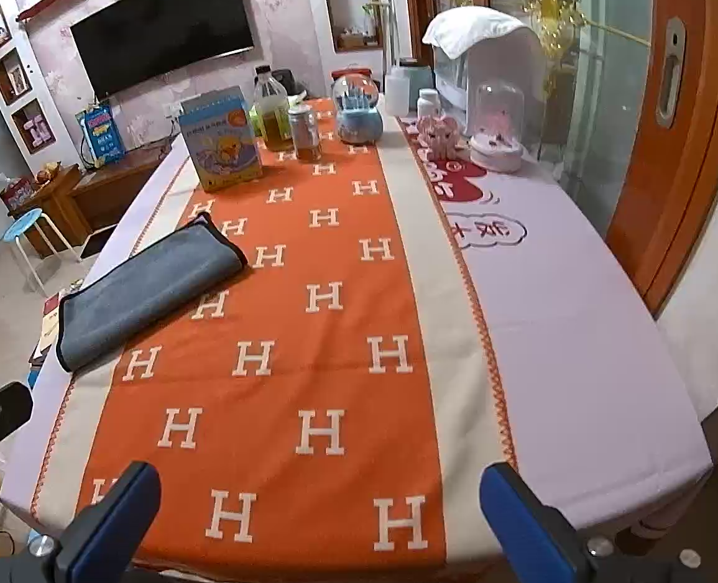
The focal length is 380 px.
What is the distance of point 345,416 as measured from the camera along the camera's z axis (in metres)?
0.346

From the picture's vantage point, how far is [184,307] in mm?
471

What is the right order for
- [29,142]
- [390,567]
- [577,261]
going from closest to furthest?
[390,567], [577,261], [29,142]

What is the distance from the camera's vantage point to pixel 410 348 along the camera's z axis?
15.72 inches

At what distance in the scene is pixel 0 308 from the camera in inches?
70.82

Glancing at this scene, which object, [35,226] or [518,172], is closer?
[518,172]

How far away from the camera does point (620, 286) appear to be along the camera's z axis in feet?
1.492

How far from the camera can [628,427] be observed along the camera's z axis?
309 mm

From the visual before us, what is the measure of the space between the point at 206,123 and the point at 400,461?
63.2 centimetres

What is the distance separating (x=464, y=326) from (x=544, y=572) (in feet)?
1.177

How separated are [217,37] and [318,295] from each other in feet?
7.200

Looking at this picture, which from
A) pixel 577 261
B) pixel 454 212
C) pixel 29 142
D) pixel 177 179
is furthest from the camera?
pixel 29 142

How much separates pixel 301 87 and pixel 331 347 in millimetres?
2229

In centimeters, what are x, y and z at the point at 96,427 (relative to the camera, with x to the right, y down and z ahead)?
(-30.7, 14.9, 34.6)

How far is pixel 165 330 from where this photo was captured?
1.456ft

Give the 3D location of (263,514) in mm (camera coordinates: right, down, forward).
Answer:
(-80, 191, 280)

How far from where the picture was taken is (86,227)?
216.0 cm

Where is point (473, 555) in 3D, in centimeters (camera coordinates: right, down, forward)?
(10.1, 21.0, 24.7)

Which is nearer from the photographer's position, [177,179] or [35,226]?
[177,179]

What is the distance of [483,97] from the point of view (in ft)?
2.030

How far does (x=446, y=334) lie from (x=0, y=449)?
1978mm

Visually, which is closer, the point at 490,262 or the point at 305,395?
the point at 305,395

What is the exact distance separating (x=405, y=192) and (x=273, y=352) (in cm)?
36.4
